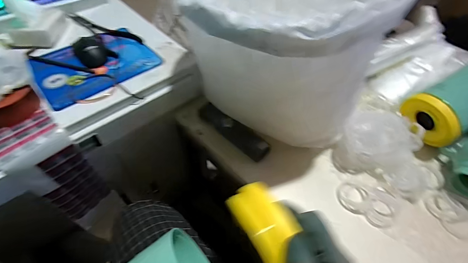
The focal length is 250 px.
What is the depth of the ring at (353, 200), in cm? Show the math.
Opposite edges: (336, 197), (369, 197)
Real size: about 7.1 cm
Apparent size = 369 - 336 = 33 px
Depth = focal length * real size / apparent size = 250 * 7.1 / 33 = 53.8 cm
